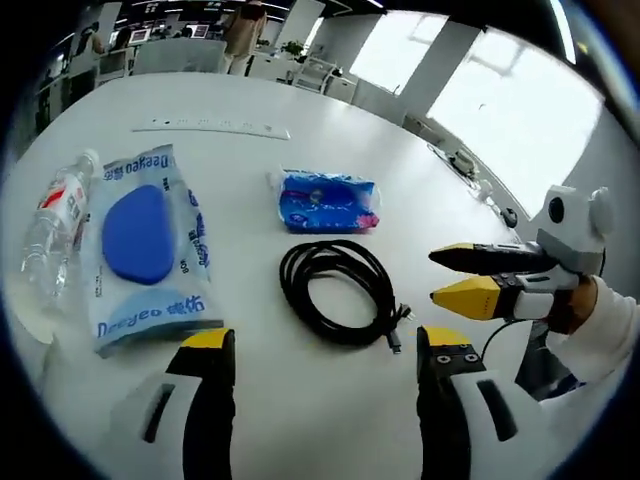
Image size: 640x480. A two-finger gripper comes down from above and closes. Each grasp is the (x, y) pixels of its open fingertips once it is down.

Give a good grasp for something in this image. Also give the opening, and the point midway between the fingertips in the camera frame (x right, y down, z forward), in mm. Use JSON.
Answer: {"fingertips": [[331, 291], [362, 243]], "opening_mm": 82, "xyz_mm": [23, 27, 215]}

